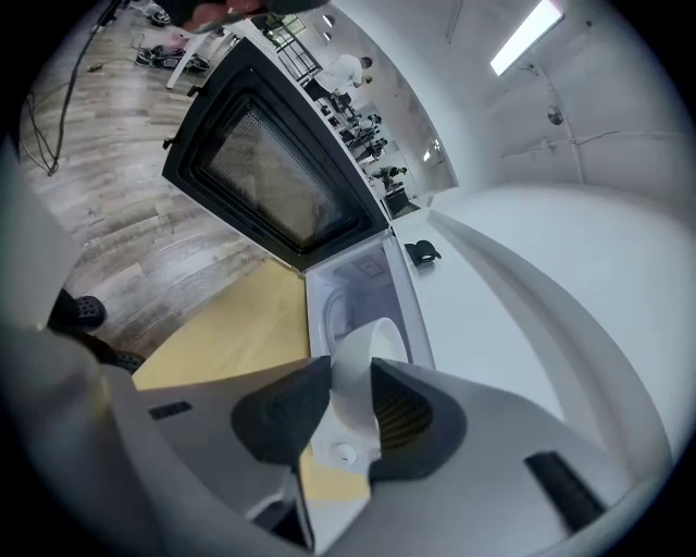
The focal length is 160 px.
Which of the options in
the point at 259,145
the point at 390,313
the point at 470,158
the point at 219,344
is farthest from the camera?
the point at 470,158

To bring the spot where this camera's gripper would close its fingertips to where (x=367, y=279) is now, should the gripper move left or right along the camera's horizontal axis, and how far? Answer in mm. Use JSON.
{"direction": "right", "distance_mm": 59}

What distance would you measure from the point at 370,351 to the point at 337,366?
2.7cm

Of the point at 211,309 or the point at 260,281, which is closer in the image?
the point at 211,309

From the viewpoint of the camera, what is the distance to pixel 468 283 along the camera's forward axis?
0.891 meters

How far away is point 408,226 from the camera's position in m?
2.896

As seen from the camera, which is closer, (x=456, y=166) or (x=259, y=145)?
(x=259, y=145)

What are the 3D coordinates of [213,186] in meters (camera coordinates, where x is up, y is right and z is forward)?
(0.152, -0.225, 0.200)

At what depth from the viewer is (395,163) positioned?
3.402 m

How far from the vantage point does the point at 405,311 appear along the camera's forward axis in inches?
10.19

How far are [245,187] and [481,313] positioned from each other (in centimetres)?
97.3

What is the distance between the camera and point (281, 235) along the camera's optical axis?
313 millimetres

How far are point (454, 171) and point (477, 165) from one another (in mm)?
456

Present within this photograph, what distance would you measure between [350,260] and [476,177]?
3313mm

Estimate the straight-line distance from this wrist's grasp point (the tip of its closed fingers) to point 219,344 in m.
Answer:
0.225

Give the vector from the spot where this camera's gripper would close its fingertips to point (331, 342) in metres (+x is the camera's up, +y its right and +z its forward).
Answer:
(-0.084, -0.037, 0.238)

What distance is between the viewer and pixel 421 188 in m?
3.577

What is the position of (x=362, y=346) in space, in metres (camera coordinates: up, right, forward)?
(-0.050, 0.008, 0.116)

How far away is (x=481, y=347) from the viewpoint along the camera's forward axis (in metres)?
0.536

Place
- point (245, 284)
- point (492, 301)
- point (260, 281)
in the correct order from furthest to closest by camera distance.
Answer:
point (492, 301), point (260, 281), point (245, 284)

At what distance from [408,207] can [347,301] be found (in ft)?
12.539

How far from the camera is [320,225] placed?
309mm

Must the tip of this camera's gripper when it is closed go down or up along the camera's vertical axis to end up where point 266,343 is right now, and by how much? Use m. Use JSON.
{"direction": "down", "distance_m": 0.066}

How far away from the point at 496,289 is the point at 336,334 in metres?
0.883

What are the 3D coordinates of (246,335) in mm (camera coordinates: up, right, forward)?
(-97, -181, 247)

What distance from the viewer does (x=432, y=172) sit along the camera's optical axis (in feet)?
10.718

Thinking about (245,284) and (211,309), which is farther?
(245,284)
